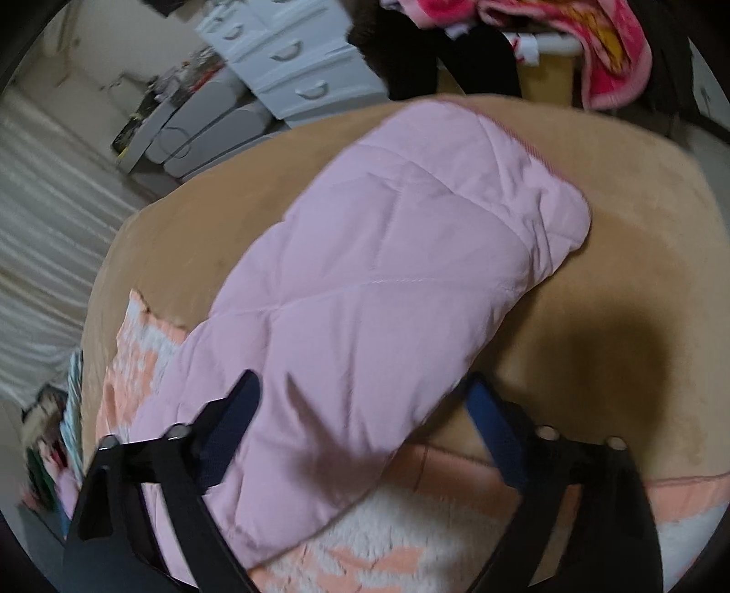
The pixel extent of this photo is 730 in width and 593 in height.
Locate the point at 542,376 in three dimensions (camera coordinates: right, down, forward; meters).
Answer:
(0.074, 0.032, 0.095)

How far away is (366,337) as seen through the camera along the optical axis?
106 mm

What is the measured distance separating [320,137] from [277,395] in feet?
0.73

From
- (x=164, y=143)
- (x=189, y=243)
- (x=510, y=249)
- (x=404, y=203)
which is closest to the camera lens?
(x=510, y=249)

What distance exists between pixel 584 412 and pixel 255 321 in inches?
6.61

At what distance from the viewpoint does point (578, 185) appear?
111 millimetres

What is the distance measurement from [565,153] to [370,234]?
134mm

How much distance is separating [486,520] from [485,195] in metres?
0.14

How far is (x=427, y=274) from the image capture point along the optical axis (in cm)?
10.2

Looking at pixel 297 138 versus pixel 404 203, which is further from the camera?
pixel 297 138

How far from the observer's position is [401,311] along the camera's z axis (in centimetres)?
10.1

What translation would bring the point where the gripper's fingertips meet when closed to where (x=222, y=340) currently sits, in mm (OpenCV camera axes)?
(-89, -11, 29)

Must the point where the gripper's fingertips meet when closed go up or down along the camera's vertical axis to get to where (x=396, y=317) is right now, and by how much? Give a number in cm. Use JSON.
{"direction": "up", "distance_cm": 3.0}

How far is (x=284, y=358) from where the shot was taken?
12.6cm

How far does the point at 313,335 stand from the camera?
4.73 inches

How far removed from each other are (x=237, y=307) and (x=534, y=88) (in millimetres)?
718

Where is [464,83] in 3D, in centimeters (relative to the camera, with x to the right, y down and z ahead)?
(23.0, -49.0, 46.2)

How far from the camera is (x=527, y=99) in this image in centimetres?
42.8

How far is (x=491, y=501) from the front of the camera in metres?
0.08

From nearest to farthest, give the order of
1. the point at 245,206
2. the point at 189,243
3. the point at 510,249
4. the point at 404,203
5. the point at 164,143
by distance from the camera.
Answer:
1. the point at 510,249
2. the point at 404,203
3. the point at 245,206
4. the point at 189,243
5. the point at 164,143

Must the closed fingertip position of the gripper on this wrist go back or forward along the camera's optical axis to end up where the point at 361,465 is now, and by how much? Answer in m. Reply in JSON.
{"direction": "back", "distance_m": 0.029}

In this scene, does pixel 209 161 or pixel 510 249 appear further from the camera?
pixel 209 161

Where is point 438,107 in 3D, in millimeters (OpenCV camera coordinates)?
(46, -118, 138)

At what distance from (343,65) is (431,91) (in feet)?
1.07

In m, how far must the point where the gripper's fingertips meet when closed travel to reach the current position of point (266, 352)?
0.05

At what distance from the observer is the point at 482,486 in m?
0.09

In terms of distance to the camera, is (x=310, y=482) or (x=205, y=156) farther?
(x=205, y=156)
